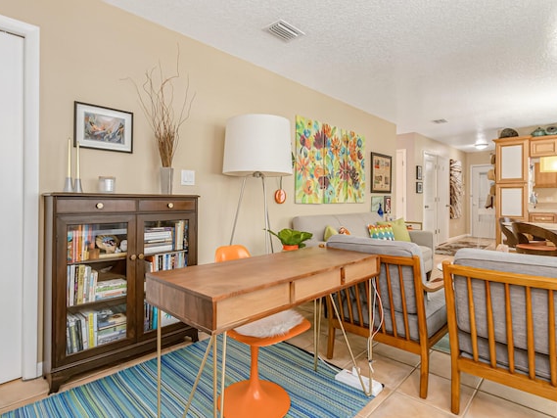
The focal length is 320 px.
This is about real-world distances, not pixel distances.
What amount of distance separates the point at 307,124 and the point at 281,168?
1519mm

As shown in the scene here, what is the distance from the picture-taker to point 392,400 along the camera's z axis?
1.79 meters

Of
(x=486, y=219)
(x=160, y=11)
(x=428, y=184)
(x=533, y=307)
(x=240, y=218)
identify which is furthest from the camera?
(x=486, y=219)

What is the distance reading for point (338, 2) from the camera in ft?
7.35

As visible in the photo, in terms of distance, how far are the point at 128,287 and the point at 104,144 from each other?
3.31 feet

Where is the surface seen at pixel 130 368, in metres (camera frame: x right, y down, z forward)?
(-0.96, 1.04, 2.06)

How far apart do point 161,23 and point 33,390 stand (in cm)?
265

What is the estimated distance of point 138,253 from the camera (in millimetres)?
2118

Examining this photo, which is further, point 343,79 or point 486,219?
point 486,219

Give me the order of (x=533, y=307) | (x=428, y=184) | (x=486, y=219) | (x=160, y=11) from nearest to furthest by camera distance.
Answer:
(x=533, y=307), (x=160, y=11), (x=428, y=184), (x=486, y=219)

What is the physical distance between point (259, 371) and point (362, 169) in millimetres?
3542

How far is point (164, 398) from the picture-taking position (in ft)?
5.77

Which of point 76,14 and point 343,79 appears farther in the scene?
point 343,79

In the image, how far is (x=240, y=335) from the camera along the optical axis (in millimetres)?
1535

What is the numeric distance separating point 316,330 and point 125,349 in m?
1.24

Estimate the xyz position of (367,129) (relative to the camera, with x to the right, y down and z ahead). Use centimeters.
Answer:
(137, -122, 500)

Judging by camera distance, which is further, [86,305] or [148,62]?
[148,62]

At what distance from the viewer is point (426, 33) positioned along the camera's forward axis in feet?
8.74

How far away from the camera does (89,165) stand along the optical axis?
217 cm

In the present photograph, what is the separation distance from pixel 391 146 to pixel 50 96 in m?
4.94

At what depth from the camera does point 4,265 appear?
189 cm

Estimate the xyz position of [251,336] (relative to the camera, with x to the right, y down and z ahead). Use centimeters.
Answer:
(-13, 61, 153)

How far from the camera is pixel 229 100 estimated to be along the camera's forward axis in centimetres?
306
